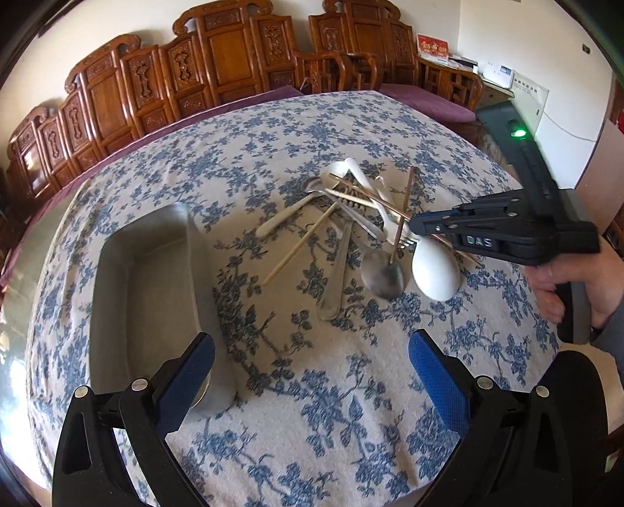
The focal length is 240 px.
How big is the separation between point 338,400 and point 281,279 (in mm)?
122

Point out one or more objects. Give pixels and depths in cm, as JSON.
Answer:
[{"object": "metal spoon", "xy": [383, 275], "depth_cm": 22.3}, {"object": "grey metal tray", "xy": [144, 289], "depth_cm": 22.5}, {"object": "white ladle-like spoon", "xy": [435, 273], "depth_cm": 20.3}, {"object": "blue floral cloth", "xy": [351, 391], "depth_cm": 16.1}]

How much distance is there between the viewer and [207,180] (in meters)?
0.344

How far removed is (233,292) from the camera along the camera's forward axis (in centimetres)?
22.0

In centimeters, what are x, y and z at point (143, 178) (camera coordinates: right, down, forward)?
(-34.1, -15.6, 38.4)

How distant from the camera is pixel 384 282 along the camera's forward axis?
219 mm

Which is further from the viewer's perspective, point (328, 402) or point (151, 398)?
point (328, 402)

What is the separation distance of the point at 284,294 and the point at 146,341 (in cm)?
15.2

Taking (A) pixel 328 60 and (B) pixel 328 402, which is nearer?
(B) pixel 328 402

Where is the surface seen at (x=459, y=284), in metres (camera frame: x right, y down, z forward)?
(0.148, 0.030, 0.207)

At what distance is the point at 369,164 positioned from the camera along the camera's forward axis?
0.345m

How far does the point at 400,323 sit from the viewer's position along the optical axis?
0.634 ft

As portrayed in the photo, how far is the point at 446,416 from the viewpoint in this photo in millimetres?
65

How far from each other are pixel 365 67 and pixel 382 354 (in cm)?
100.5

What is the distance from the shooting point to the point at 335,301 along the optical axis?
20.9cm

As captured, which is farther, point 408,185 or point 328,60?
point 328,60

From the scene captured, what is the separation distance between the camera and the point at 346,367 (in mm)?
174

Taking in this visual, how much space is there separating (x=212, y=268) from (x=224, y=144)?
12.13 inches
